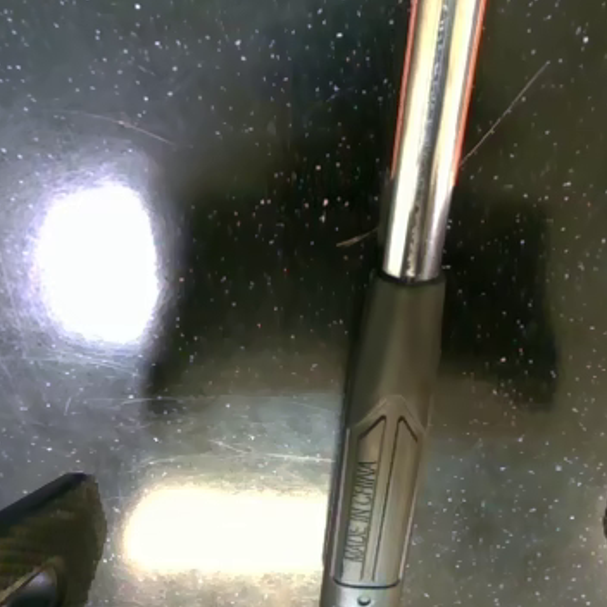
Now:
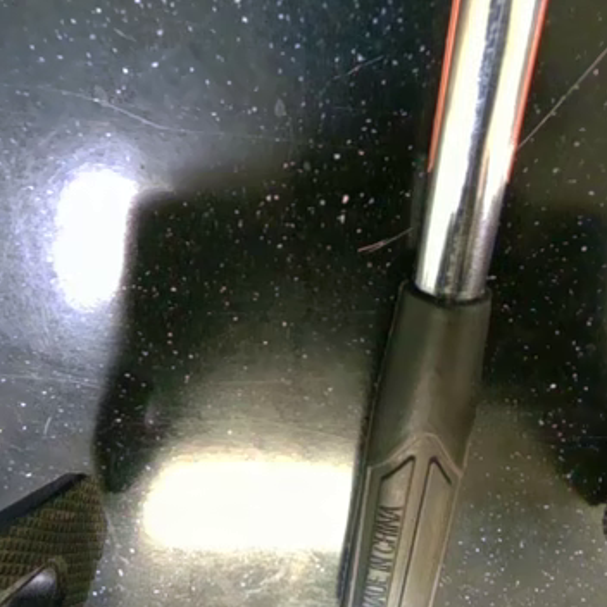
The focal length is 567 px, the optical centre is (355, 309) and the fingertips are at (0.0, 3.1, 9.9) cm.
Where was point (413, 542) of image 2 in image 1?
[386, 493]
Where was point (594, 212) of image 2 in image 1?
[528, 212]
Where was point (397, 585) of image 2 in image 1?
[374, 535]
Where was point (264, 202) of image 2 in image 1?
[259, 206]
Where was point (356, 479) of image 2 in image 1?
[338, 447]
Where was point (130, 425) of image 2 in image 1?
[140, 400]
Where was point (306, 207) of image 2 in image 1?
[293, 210]
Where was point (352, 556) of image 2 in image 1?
[335, 512]
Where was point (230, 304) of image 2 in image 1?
[229, 292]
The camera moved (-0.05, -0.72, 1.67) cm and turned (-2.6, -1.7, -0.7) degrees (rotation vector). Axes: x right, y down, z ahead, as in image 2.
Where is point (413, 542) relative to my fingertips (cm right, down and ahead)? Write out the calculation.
Same point in image 1: (386, 493)
Lens distortion: small
With the camera's turn undone = (386, 493) rotated by (2.6, 1.7, 0.7) degrees = (400, 466)
Parallax in y = 466 - 542 = -76 px
Pixels from centre = 466 - 309 = 157 px
Depth = (focal length · move down - pixels from centre · move ahead) / parallax = (567 · (-0.72) - 157 · 1.67) / (-76) = (-408.24 - 262.19) / (-76) = -670.43 / (-76) = 8.8 cm
Right of the camera = (x - centre x) · depth / focal length = (413 - 355) · 8.8 / 567 = 0.9 cm
Down from the camera = (y - centre y) · depth / focal length = (542 - 309) · 8.8 / 567 = 3.6 cm
From the fingertips = (right, down, depth) - fingertips = (0.9, 3.6, 8.8) - (0.0, 3.1, 9.9) = (0.9, 0.5, -1.1) cm
Between the fingers? yes
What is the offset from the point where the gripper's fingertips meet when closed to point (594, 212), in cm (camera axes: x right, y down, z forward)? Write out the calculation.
Same point in image 1: (528, 212)
Lens distortion: small
With the camera's turn undone = (528, 212) rotated by (2.6, 1.7, 0.7) degrees = (550, 186)
Parallax in x = 550 - 594 = -44 px
Pixels from centre = 550 - 355 = 195 px
Depth = (focal length · move right - pixels from centre · move ahead) / parallax = (567 · (-0.05) - 195 · 1.67) / (-44) = (-28.35 - 325.65) / (-44) = -354 / (-44) = 8.0 cm
Right of the camera = (x - centre x) · depth / focal length = (594 - 355) · 8.0 / 567 = 3.4 cm
Down from the camera = (y - centre y) · depth / focal length = (212 - 309) · 8.0 / 567 = -1.4 cm
From the fingertips = (right, down, depth) - fingertips = (3.4, -1.4, 8.0) - (0.0, 3.1, 9.9) = (3.4, -4.5, -1.9) cm
Between the fingers? no
